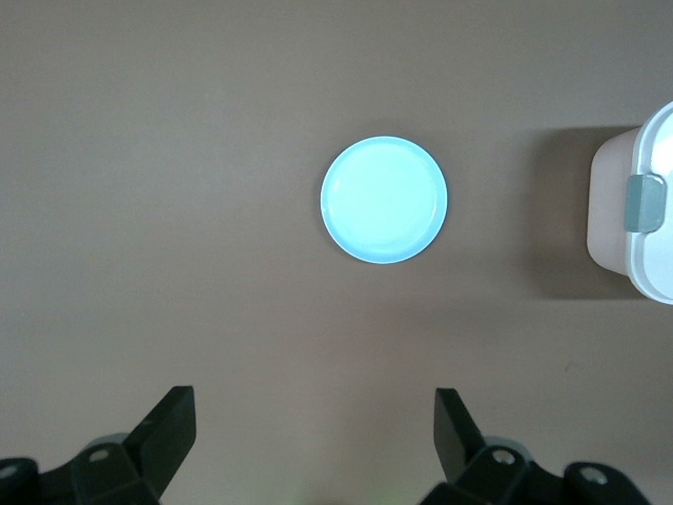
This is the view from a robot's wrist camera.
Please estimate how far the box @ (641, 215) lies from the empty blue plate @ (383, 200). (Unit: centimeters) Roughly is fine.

Around 32 cm.

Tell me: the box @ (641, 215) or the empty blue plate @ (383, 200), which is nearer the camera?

Going with the box.

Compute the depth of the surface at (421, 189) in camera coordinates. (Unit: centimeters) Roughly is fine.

61 cm or so.

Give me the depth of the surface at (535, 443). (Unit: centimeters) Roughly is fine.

Roughly 66 cm.

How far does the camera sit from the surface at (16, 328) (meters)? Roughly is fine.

Around 0.67 m.

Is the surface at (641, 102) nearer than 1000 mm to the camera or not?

yes

